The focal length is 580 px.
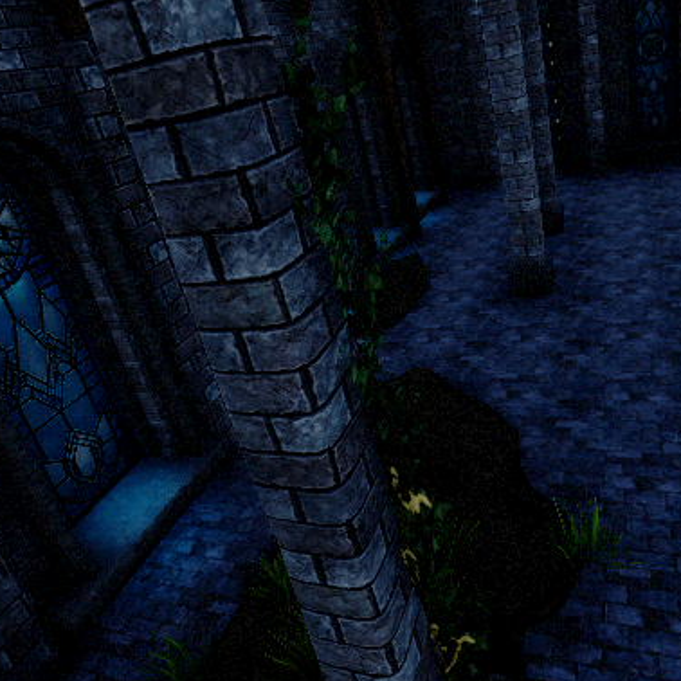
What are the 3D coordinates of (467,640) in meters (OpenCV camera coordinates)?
(0.75, 1.72, 3.49)

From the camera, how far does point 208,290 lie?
87.8 inches

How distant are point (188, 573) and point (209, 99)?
5681mm

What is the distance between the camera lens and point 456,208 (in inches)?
618

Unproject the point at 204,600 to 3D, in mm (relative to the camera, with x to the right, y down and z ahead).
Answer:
(-1309, 2511, 6037)

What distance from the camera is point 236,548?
257 inches

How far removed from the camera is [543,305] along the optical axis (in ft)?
31.3

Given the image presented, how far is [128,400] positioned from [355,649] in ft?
15.2

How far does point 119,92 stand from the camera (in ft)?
6.40

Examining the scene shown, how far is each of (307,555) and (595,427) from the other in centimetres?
496

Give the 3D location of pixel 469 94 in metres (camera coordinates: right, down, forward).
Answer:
(3.76, -7.18, 15.91)

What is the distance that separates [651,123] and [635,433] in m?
12.1

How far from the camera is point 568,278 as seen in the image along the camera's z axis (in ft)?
33.5

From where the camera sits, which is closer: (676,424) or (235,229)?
(235,229)

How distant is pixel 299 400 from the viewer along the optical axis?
7.69ft

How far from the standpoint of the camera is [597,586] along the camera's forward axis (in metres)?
5.01

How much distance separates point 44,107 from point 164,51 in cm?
452

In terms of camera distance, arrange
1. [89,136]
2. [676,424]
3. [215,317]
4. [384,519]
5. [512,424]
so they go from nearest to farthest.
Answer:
[215,317], [384,519], [89,136], [676,424], [512,424]

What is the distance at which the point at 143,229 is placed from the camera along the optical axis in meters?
6.52

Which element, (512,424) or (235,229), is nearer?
(235,229)

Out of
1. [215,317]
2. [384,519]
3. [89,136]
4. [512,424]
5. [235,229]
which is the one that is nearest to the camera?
[235,229]

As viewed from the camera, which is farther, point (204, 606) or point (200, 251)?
point (204, 606)

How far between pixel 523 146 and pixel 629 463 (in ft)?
16.9
